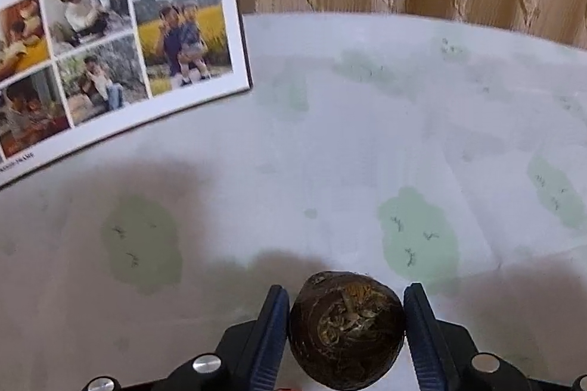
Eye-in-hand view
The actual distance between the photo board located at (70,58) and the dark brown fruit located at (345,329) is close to 10 in.
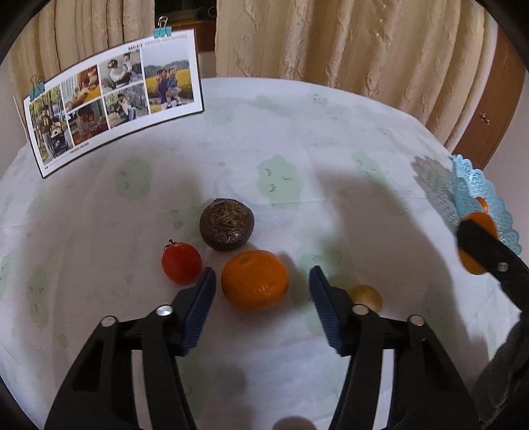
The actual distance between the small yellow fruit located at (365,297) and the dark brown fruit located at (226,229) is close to 4 in.
